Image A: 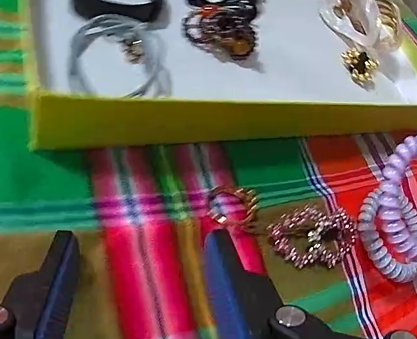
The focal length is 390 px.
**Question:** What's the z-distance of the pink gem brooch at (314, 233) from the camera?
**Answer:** approximately 17.1 cm

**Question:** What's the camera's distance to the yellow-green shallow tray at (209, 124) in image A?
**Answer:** approximately 16.0 cm

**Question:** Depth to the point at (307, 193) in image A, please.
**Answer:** approximately 18.7 cm

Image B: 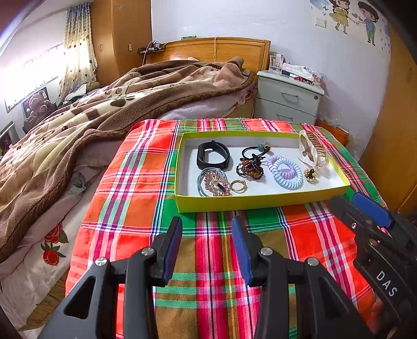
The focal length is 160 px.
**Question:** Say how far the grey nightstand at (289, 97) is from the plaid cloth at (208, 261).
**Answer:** approximately 91.2 cm

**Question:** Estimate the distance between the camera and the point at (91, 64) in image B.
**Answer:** approximately 136.1 cm

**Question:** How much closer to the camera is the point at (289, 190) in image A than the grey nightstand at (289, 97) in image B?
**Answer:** 53.6 cm

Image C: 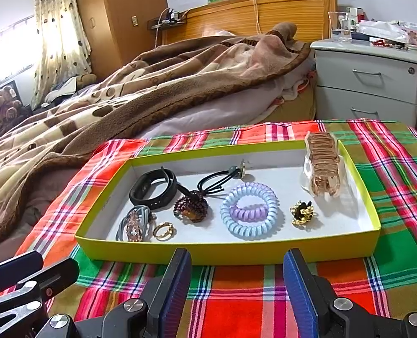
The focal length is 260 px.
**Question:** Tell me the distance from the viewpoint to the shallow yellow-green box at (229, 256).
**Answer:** approximately 19.2 cm

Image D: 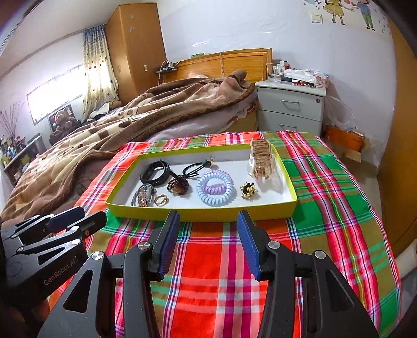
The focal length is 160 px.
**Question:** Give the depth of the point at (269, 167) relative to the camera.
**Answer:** approximately 21.7 cm

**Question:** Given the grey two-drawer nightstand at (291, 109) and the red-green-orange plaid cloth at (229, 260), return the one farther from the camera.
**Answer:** the grey two-drawer nightstand

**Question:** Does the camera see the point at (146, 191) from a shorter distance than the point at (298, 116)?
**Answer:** yes

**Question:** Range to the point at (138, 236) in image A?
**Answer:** approximately 14.1 cm

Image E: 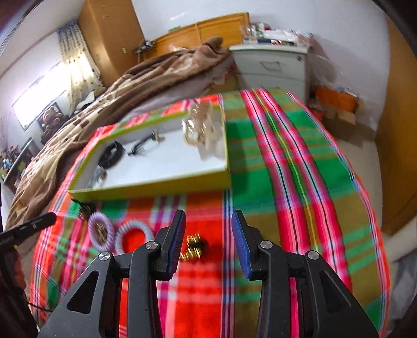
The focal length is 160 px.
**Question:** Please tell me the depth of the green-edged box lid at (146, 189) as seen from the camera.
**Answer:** approximately 17.3 cm

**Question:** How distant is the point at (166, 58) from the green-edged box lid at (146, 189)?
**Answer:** approximately 138.0 cm

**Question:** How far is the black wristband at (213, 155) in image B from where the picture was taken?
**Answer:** approximately 27.9 cm

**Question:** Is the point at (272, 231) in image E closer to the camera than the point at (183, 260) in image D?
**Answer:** yes

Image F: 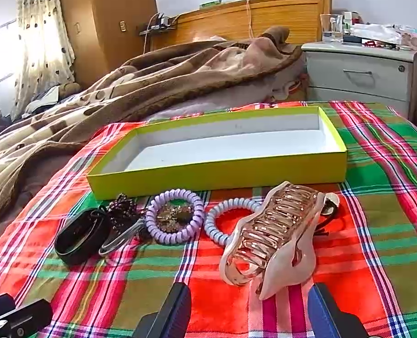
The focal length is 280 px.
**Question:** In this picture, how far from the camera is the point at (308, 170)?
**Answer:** approximately 25.4 cm

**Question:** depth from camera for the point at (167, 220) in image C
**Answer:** approximately 26.4 cm

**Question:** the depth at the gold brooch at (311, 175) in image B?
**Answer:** approximately 22.9 cm

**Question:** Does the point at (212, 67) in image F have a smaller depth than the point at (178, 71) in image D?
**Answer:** yes

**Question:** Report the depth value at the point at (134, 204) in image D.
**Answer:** approximately 24.7 cm

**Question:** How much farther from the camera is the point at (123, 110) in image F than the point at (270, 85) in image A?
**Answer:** 46.9 cm

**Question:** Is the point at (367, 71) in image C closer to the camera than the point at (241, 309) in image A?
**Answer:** no

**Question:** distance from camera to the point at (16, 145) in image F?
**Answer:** approximately 85.3 cm

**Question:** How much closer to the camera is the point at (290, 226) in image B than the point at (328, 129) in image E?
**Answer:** 60.2 cm

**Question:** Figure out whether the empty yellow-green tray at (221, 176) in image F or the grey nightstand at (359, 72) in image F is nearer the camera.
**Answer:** the empty yellow-green tray

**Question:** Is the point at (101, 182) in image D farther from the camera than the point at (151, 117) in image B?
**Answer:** no

